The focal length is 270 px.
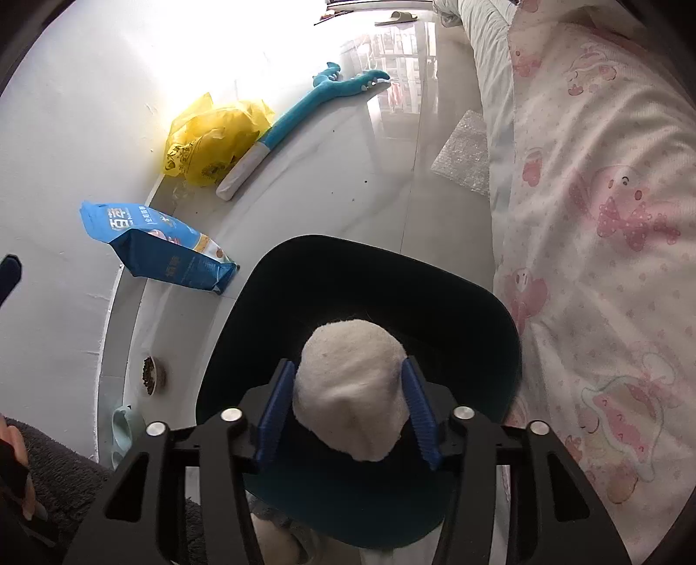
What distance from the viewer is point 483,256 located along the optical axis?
450 millimetres

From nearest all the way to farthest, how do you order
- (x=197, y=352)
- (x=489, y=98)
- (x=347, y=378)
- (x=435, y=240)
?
(x=347, y=378), (x=489, y=98), (x=435, y=240), (x=197, y=352)

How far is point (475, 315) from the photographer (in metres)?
0.180

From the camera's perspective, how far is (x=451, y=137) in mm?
539

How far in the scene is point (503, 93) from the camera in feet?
0.668

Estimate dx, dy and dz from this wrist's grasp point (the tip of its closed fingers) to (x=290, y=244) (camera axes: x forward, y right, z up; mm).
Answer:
(86, -48, 77)

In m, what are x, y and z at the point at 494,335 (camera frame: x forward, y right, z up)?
(0.171, 0.106, -0.030)

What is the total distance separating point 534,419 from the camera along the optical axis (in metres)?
0.112

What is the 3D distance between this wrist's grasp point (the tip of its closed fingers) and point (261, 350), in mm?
163

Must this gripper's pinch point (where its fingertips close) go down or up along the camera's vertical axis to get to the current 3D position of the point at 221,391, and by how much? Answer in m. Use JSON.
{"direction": "down", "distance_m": 0.055}

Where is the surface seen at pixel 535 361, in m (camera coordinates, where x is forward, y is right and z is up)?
(0.128, 0.113, -0.041)

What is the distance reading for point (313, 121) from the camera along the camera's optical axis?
65.5cm

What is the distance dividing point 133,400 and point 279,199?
2.356 ft

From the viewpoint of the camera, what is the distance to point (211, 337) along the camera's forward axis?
537mm

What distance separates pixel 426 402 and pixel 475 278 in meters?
0.418

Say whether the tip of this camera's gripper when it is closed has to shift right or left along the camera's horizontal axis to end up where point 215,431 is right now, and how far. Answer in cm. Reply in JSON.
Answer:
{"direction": "left", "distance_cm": 4.0}

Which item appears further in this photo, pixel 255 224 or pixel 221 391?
pixel 255 224

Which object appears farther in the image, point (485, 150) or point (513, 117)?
point (485, 150)

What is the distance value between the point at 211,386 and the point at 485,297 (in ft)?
0.764

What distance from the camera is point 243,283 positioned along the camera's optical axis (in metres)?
0.553

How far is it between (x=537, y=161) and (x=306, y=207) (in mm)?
494

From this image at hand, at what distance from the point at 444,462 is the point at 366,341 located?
0.059 metres

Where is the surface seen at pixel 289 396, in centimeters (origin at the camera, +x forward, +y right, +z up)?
(10.2, -2.4, -4.2)

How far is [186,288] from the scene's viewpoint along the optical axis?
591mm

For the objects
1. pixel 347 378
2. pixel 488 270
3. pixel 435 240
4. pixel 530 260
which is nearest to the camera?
pixel 347 378

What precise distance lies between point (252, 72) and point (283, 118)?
525 mm

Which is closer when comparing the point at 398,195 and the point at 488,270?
the point at 488,270
